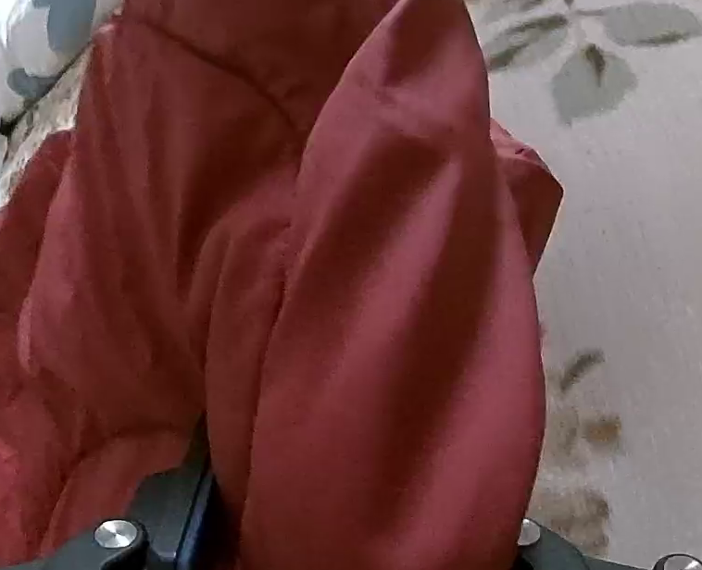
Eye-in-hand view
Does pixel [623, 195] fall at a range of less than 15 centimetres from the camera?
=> no
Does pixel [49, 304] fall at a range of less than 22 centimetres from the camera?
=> yes
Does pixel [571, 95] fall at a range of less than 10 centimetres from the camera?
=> no
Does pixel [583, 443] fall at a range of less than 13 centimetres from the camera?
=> no
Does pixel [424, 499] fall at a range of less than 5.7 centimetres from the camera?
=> no
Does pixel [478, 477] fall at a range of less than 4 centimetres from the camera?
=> no
